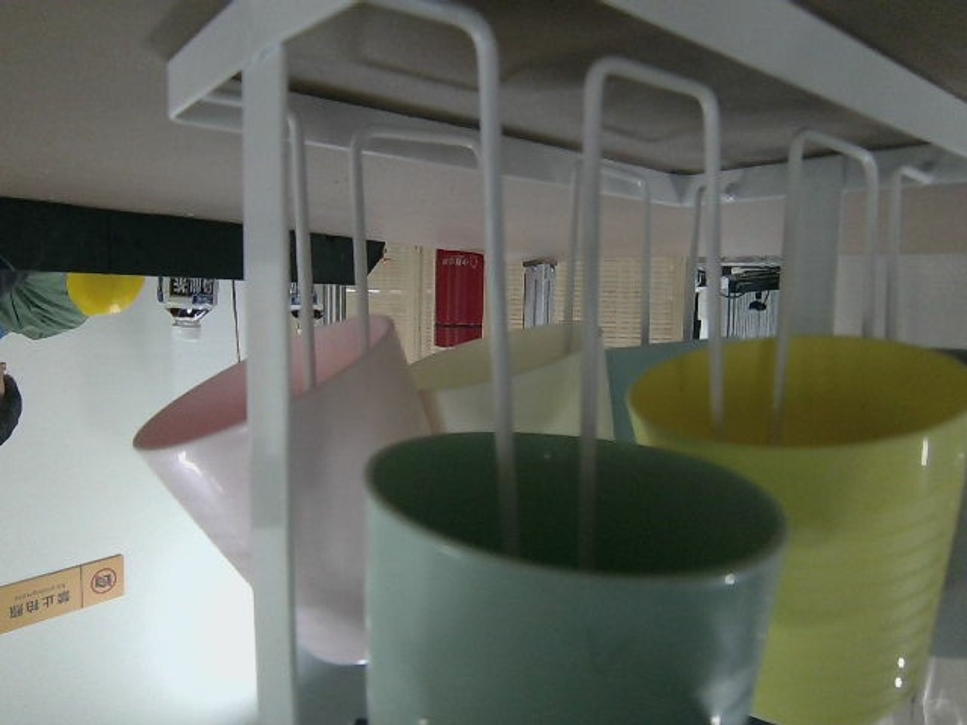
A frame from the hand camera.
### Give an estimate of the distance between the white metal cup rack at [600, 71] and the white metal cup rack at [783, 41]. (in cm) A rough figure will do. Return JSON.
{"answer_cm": 3}

